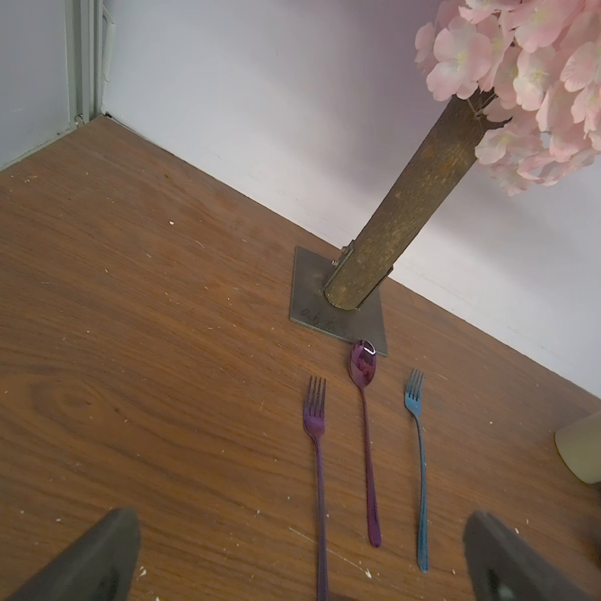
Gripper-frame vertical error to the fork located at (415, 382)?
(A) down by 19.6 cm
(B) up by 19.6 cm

(A) down by 19.6 cm

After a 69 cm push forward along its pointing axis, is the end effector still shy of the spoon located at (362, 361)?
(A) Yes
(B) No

(B) No

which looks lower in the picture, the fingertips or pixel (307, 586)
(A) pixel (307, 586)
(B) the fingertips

(A) pixel (307, 586)

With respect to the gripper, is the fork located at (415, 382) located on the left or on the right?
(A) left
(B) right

(B) right

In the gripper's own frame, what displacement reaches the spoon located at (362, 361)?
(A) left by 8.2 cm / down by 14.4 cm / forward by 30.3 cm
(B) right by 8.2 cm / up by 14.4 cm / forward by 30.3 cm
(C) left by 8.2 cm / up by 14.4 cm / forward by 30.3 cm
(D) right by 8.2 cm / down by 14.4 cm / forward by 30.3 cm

(D) right by 8.2 cm / down by 14.4 cm / forward by 30.3 cm

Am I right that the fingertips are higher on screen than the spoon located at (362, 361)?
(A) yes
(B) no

(B) no

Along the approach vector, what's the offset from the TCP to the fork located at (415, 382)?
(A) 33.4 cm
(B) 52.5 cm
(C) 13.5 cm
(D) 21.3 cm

(A) 33.4 cm

